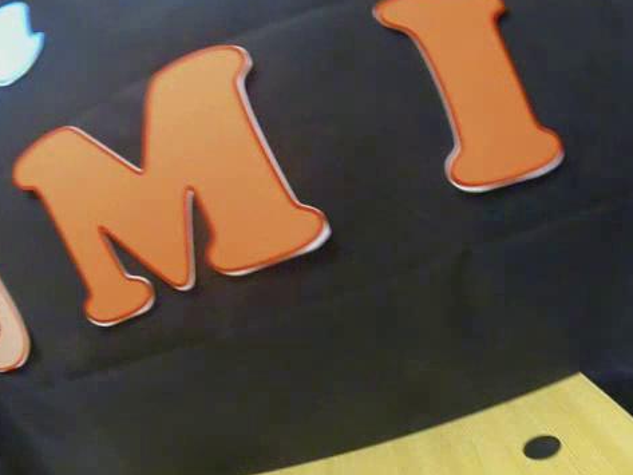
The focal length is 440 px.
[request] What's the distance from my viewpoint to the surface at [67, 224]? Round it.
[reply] 20 inches.
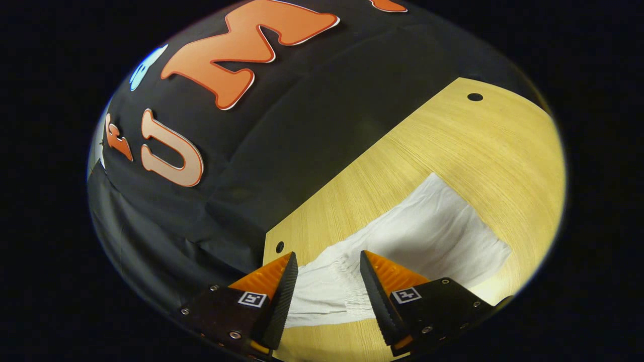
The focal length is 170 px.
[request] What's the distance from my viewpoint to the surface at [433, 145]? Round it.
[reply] 11 inches.
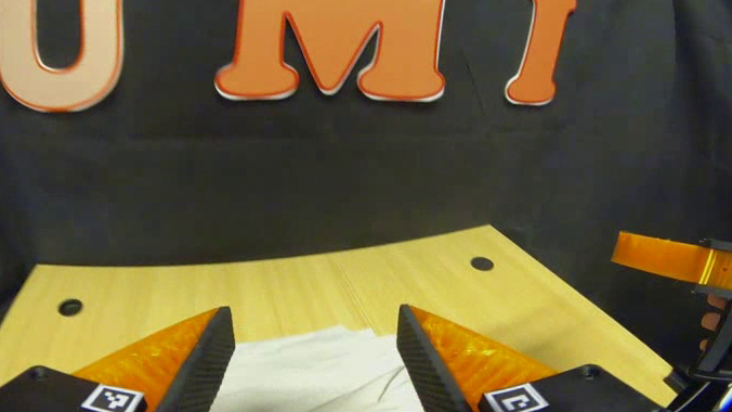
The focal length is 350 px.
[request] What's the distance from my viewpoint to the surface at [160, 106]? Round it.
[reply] 16 inches.
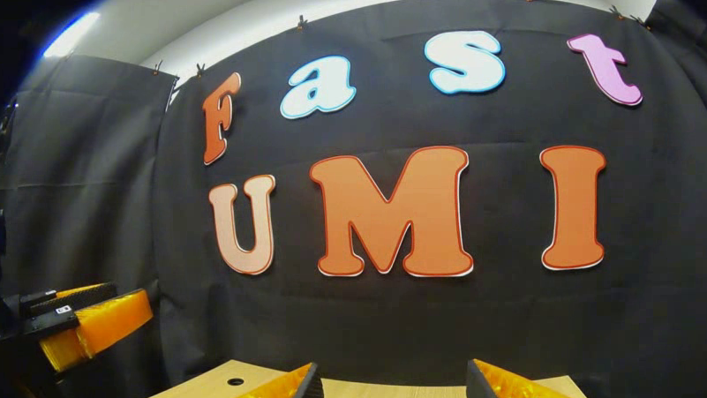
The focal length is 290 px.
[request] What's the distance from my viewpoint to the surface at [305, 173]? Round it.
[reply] 27 inches.
